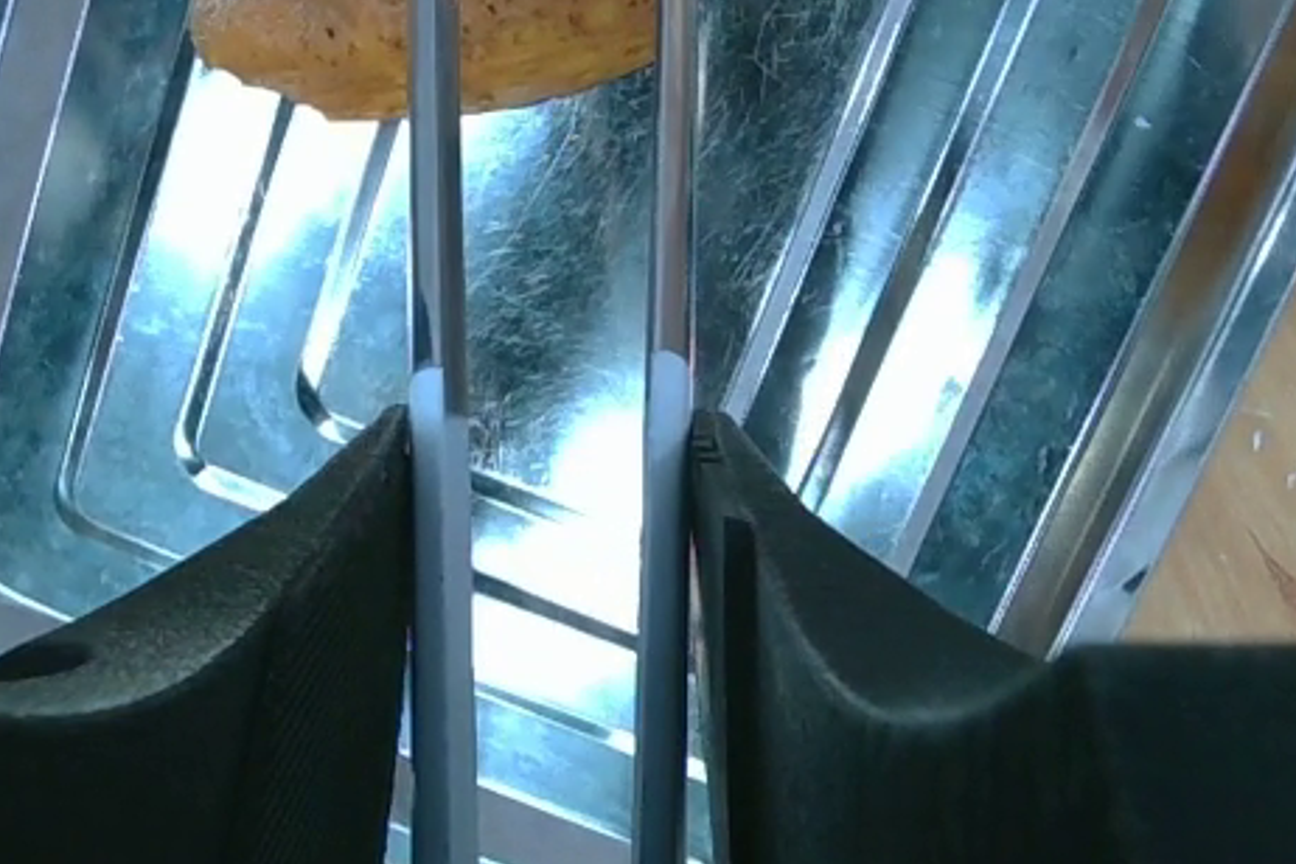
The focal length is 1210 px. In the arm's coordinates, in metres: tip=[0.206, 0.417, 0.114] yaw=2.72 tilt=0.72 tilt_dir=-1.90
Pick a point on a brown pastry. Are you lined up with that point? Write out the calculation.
Brown pastry: pixel (301, 9)
Where the gripper would land, going straight down: (621, 311)
Offset right in the picture ≈ -0.057 m
Offset up in the picture ≈ 0.059 m
Picture right, in the arm's axes = (cos(yaw), sin(yaw)) = (cos(2.72), sin(2.72)) = (-0.912, 0.409)
Picture up, in the arm's axes = (-sin(yaw), cos(yaw)) = (-0.409, -0.912)
Move = offset right · picture right + offset up · picture up = -0.057 · (-0.912, 0.409) + 0.059 · (-0.409, -0.912) = (0.028, -0.077) m
Goal = tip + move = (0.206, 0.417) + (0.028, -0.077) = (0.234, 0.340) m
Length of the move = √(0.028² + (-0.077)²) = 0.082 m
Lined up (within 0.02 m)? 0.082 ≥ 0.02, so no
